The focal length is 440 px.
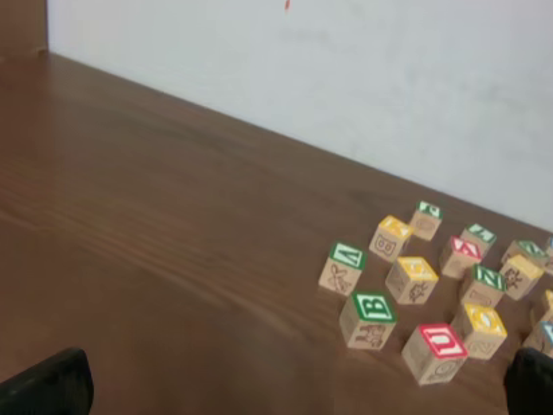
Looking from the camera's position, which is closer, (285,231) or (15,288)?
(15,288)

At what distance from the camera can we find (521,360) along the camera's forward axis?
0.088 meters

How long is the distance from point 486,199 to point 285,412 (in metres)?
0.455

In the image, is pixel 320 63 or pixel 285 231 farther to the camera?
pixel 320 63

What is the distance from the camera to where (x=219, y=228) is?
0.407m

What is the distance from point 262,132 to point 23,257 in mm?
372

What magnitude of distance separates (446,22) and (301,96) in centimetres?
20.2

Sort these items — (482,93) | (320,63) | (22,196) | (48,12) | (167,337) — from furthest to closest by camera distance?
(48,12) → (320,63) → (482,93) → (22,196) → (167,337)

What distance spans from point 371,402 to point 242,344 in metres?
0.095

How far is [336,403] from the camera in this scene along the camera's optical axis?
278mm

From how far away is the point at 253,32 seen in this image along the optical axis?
1.927ft

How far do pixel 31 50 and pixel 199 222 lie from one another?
0.450 metres

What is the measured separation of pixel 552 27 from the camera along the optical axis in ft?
1.593

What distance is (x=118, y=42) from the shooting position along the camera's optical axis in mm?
649

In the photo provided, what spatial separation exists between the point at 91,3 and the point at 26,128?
259mm

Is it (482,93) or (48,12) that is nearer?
(482,93)

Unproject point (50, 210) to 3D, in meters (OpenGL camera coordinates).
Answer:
(-0.189, -0.003, -0.373)

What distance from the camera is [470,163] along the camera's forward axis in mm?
576

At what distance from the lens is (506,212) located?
0.591 m

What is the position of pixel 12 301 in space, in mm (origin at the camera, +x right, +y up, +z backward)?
(-171, -61, -288)

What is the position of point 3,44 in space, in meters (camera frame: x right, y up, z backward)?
(-0.370, 0.220, -0.610)

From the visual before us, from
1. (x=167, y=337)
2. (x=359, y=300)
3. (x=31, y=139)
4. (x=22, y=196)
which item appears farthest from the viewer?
(x=31, y=139)

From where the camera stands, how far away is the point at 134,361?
271 millimetres
